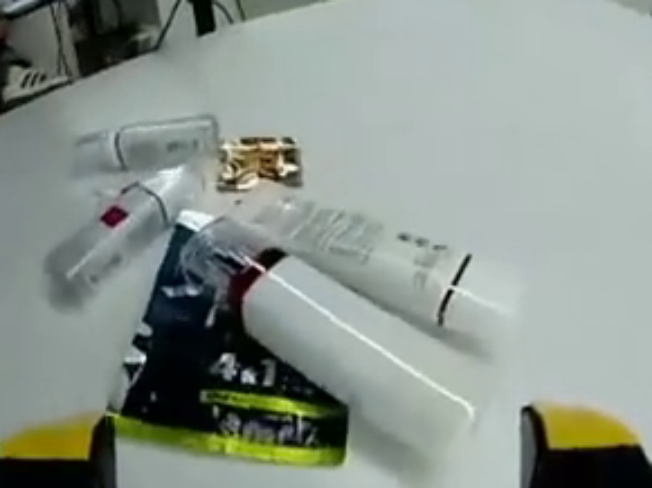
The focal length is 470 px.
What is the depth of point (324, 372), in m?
0.204
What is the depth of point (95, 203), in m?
0.334
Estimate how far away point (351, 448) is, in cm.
19.4
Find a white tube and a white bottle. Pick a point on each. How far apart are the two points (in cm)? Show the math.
White tube: pixel (439, 286), depth ≈ 23.1 cm
White bottle: pixel (383, 367), depth ≈ 19.1 cm
Offset across the image ≈ 4.4 cm
Depth offset = 23.1 - 19.1 = 4.0 cm
Distance = sqrt(offset across the image^2 + depth offset^2) = sqrt(4.4^2 + 4.0^2) = 5.9 cm
